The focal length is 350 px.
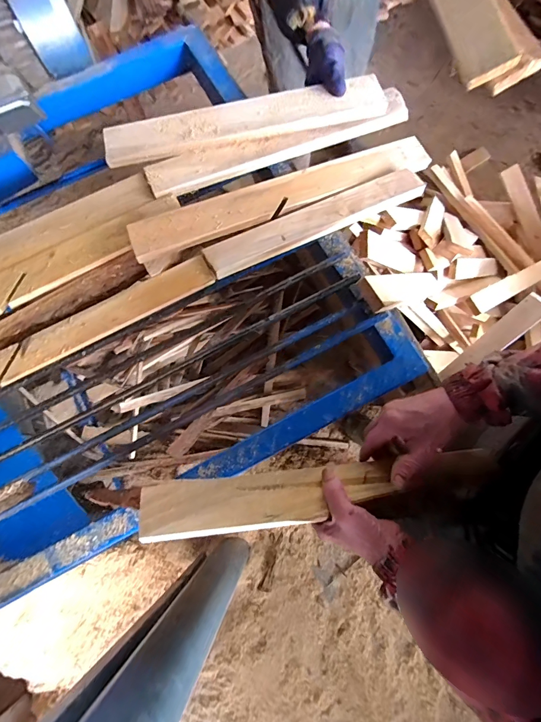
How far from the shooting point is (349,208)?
1.928 ft

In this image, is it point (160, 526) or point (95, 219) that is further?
point (95, 219)

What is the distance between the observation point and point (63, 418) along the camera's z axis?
118.4 centimetres

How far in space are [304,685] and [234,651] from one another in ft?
0.820

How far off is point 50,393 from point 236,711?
1.216 metres

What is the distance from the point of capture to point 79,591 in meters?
0.985

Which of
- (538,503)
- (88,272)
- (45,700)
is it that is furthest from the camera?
(45,700)

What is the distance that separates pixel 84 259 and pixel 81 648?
110.4cm

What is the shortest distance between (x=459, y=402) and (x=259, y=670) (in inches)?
49.81

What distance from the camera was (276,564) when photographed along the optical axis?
1.235 m

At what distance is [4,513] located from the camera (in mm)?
502

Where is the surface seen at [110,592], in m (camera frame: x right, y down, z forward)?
(-0.474, 0.685, 1.043)

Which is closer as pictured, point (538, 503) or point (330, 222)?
point (538, 503)

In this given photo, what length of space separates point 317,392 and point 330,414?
86.0cm

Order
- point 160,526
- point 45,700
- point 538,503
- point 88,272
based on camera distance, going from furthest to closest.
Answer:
1. point 45,700
2. point 88,272
3. point 160,526
4. point 538,503

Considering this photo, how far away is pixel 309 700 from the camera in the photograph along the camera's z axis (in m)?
1.141

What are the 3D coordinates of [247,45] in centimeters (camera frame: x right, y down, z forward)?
(-10.8, -149.2, 167.0)

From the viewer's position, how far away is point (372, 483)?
1.457 feet

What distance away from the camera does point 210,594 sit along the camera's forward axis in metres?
0.712

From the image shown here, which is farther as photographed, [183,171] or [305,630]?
[305,630]

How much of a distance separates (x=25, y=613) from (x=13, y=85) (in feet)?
3.825

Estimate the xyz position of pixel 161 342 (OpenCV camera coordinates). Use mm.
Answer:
(-381, -65, 1229)

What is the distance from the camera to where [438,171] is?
1.225 m
